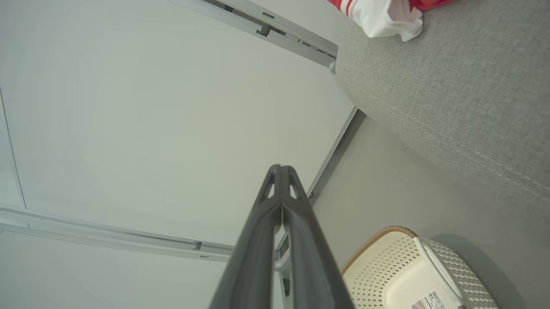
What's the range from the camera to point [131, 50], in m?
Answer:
0.630 m.
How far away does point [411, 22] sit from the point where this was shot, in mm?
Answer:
212 mm.
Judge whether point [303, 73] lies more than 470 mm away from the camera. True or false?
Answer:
True.
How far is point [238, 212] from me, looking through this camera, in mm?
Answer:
990 mm.
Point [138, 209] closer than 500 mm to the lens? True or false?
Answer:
False.
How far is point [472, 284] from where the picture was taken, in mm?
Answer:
322 mm.
